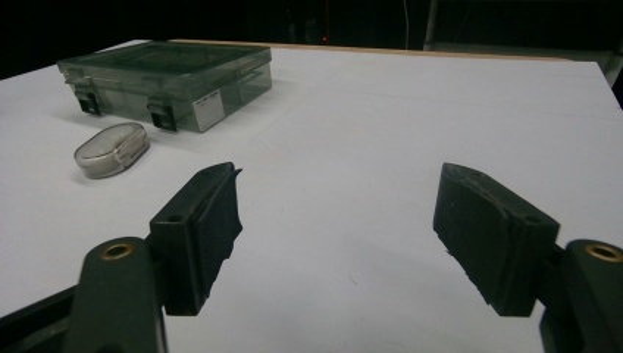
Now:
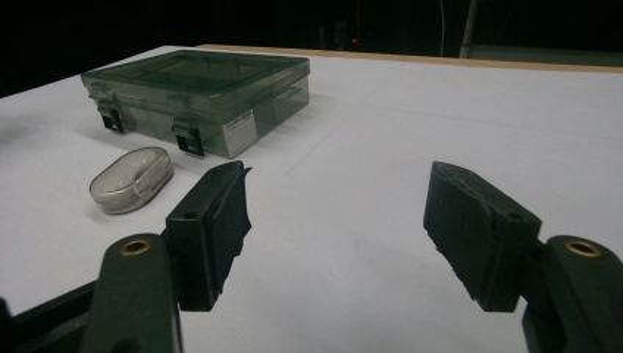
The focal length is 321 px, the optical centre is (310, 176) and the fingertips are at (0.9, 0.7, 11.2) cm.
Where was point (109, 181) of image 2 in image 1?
[91, 149]
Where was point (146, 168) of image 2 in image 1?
[124, 139]
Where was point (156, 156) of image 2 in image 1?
[133, 130]
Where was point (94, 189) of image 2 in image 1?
[78, 155]
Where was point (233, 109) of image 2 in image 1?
[202, 88]
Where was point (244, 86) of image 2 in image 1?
[212, 67]
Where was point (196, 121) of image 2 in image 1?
[168, 99]
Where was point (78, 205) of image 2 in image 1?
[62, 173]
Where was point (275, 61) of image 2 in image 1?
[239, 49]
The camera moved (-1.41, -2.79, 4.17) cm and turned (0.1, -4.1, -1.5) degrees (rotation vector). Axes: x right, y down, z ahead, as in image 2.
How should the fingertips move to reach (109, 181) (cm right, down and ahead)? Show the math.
Same point in image 1: (91, 149)
Lens distortion: small
Without the rotation = (91, 149) rotated by (-0.1, 4.1, 1.5) degrees = (124, 146)
Disparity in y = 146 - 181 = -35 px
Pixels from centre = 146 - 176 = -30 px
Depth = (focal length · move down - pixels from centre · move ahead) / disparity = (321 · (-2.79) - (-30) · 4.17) / (-35) = (-895.59 - (-125.1)) / (-35) = -770.49 / (-35) = 22.0 cm
Right of the camera ≈ -14.0 cm
Down from the camera ≈ 0.4 cm
Offset = (right, down, depth) - fingertips = (-14.0, 0.4, 22.0) - (0.9, 0.7, 11.2) = (-14.9, -0.3, 10.8) cm
Between the fingers? no
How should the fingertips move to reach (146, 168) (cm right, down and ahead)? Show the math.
Same point in image 1: (124, 139)
Lens distortion: small
Without the rotation = (124, 139) rotated by (-0.1, 4.1, 1.5) degrees = (155, 137)
Disparity in y = 137 - 168 = -31 px
Pixels from centre = 137 - 176 = -39 px
Depth = (focal length · move down - pixels from centre · move ahead) / disparity = (321 · (-2.79) - (-39) · 4.17) / (-31) = (-895.59 - (-162.63)) / (-31) = -732.96 / (-31) = 23.6 cm
Right of the camera = (x - centre x) · depth / focal length = (146 - 310) · 23.6 / 321 = -12.1 cm
Down from the camera = (y - centre y) · depth / focal length = (168 - 176) · 23.6 / 321 = -0.6 cm
Offset = (right, down, depth) - fingertips = (-12.1, -0.6, 23.6) - (0.9, 0.7, 11.2) = (-13.0, -1.3, 12.4) cm
Between the fingers? no
